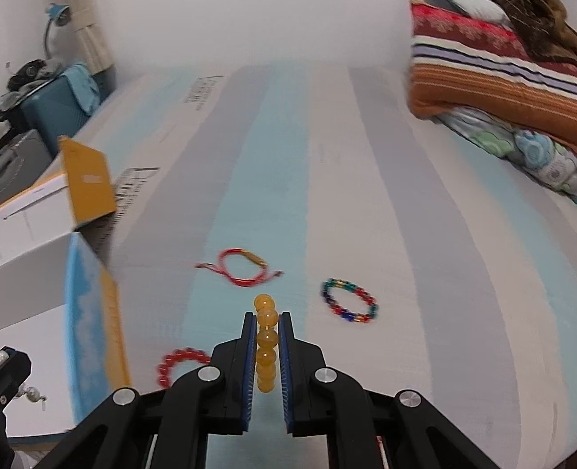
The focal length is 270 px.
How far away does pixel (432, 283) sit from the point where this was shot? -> 33.7 cm
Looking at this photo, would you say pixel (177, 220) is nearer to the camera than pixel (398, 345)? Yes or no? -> no
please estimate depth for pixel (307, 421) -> 6.1 cm
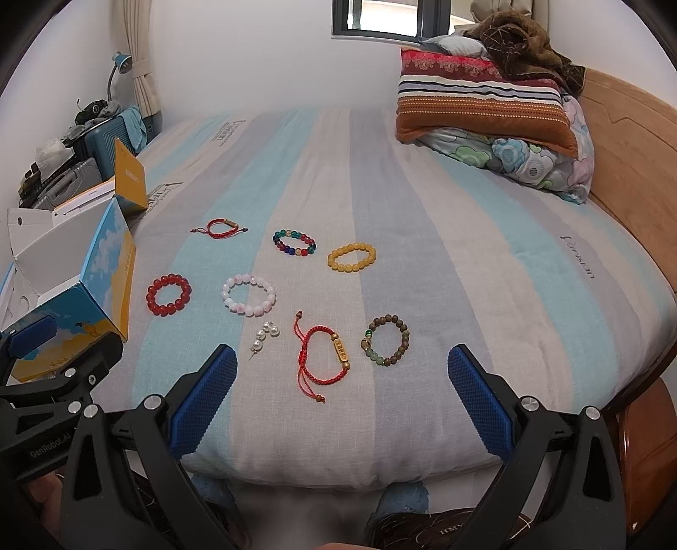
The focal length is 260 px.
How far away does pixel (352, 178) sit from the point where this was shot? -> 59.3 cm
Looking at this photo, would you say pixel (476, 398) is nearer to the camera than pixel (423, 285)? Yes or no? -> yes
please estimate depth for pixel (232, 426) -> 20.7 cm
